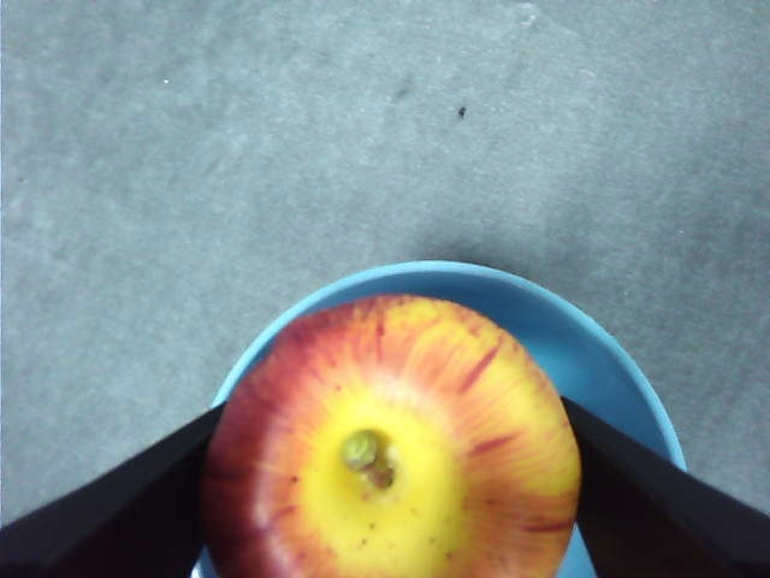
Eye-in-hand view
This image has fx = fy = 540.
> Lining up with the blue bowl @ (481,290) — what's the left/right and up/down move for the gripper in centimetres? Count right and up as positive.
+2.3, +1.8
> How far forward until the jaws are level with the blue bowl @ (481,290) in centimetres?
3.2
